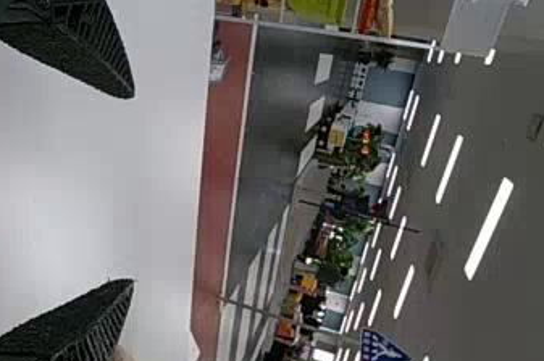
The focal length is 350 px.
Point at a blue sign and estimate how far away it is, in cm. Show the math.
Location: (380, 352)
Edge pixels: (360, 349), (399, 349)
Apparent span = 399 - 360 = 39 px
Real span ≈ 37.9 cm
Depth = focal length * real span / apparent span = 350 * 37.9 / 39 = 340.1 cm
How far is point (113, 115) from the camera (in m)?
0.332
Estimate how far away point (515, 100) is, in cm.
418.8
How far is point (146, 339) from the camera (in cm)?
51.6
